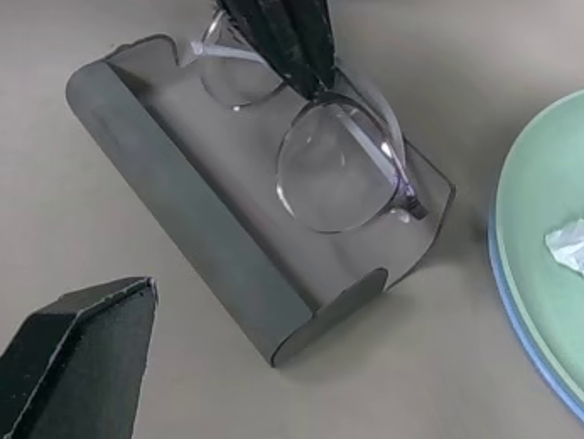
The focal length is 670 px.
What's the distance to pixel (454,227) from the camera position?
290 mm
What's the distance to pixel (183,380) from the camera position?
249 mm
What's the distance to pixel (515,80) from the camera position?
338 mm
What's the distance to pixel (63,86) from the camera position?
323 mm
